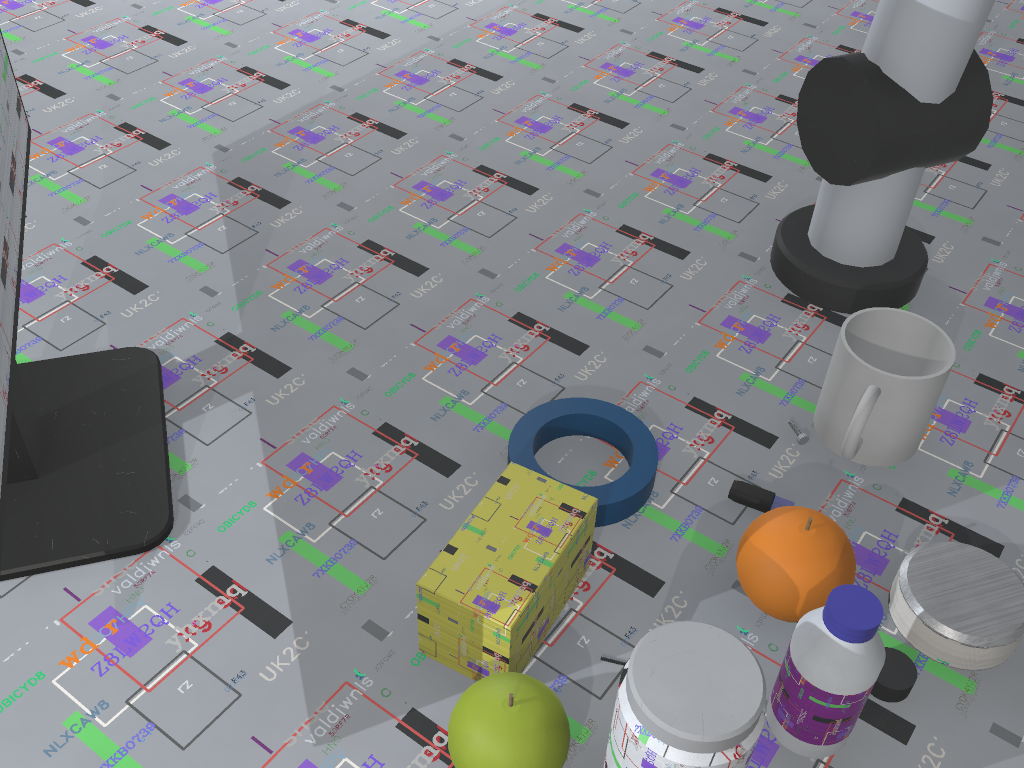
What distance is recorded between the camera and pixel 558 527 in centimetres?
67.1

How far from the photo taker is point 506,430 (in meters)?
0.84

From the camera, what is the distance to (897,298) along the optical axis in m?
0.95

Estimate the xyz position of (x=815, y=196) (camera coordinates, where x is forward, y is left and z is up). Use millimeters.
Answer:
(1110, -318, 196)

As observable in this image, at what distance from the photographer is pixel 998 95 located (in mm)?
1295

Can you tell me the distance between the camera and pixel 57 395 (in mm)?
835

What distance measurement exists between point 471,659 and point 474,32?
0.95m

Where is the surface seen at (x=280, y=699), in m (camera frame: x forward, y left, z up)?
(0.657, 0.143, -0.195)

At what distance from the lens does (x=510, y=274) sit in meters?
0.99

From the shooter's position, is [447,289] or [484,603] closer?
[484,603]

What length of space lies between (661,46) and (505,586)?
0.94 metres

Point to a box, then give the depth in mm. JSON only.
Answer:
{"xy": [505, 574], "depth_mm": 642}

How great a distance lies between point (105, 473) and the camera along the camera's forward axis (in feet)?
2.55

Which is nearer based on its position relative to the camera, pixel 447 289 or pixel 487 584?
pixel 487 584

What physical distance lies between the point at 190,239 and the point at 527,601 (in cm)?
56.6

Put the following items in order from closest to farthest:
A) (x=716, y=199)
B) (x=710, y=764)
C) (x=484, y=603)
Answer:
1. (x=710, y=764)
2. (x=484, y=603)
3. (x=716, y=199)

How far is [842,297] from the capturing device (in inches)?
37.37

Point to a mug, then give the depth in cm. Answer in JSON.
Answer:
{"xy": [879, 392], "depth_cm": 77.0}

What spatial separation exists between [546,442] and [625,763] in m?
0.32
